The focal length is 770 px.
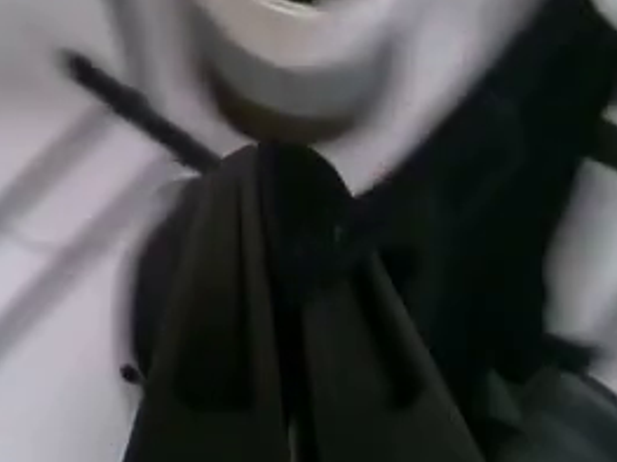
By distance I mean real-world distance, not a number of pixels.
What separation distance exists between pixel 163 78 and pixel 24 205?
30.0cm

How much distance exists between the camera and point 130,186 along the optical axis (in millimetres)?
1113

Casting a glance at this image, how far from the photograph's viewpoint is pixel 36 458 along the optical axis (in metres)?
0.942

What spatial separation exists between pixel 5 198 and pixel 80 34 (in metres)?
0.323

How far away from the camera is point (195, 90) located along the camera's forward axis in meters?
1.185

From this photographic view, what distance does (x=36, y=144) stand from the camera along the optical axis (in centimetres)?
113.8

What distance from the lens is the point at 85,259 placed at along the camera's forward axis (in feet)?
3.480

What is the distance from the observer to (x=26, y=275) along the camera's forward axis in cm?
104.6

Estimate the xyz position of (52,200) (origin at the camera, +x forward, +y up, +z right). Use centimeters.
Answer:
(109.8, 4.5, -38.2)

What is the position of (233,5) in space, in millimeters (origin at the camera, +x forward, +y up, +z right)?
(764, 230, -77)

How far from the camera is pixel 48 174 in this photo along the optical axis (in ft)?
3.658

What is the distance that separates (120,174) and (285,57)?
0.408 m

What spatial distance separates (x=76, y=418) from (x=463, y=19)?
858 millimetres

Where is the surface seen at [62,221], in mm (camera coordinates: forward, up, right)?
(1084, 13, -362)

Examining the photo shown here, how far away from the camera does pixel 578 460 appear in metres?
0.507

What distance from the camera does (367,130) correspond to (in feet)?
3.845
